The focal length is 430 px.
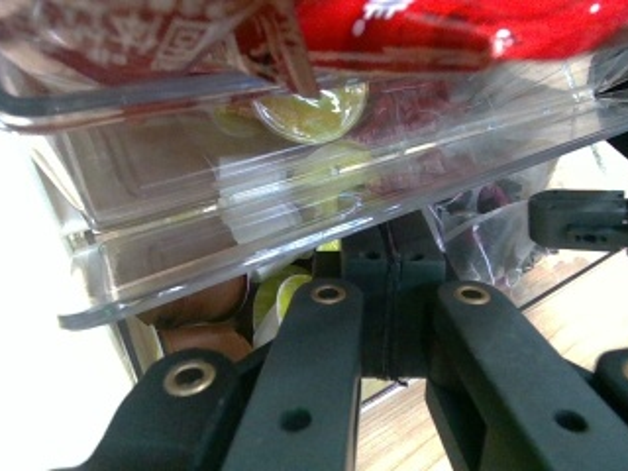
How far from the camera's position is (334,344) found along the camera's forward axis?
0.064 m

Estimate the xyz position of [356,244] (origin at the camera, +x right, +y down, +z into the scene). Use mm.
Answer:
(9, 2, 92)

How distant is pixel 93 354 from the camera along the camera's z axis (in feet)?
0.755

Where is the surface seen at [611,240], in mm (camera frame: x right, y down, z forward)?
(131, 2, 177)

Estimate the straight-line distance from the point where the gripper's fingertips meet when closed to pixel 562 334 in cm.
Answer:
24.5

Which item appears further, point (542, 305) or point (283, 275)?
point (542, 305)

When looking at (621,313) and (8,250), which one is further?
(621,313)

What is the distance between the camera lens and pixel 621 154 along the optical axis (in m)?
0.425

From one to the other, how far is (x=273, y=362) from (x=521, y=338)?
0.124 ft

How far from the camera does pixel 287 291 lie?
0.175 metres

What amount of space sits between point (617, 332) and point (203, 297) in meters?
0.289

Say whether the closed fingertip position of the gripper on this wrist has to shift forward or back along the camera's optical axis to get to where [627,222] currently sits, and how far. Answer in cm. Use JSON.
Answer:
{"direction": "forward", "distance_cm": 7.0}

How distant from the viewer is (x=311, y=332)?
68 mm

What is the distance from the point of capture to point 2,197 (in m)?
0.276

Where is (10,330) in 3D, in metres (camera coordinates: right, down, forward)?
(-0.156, 0.049, 0.231)

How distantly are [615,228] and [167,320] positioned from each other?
0.622 ft

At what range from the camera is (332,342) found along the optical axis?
6.5 cm

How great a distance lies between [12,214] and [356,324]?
10.88 inches

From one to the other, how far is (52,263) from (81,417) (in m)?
0.091

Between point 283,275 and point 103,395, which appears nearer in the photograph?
point 283,275

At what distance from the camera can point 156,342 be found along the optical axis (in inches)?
6.00

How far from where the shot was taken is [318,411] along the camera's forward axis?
0.052m

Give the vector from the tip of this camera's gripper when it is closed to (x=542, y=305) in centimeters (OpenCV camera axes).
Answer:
(15.0, 5.4, 18.4)

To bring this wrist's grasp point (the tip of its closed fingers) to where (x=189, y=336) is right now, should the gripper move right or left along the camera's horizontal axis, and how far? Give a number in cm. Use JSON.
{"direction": "left", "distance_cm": 5.7}

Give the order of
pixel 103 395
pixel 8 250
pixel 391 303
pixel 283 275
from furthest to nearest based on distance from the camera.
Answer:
pixel 8 250 → pixel 103 395 → pixel 283 275 → pixel 391 303

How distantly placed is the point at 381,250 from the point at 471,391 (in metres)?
0.036

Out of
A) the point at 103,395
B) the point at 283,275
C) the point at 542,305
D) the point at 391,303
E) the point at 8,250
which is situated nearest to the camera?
the point at 391,303
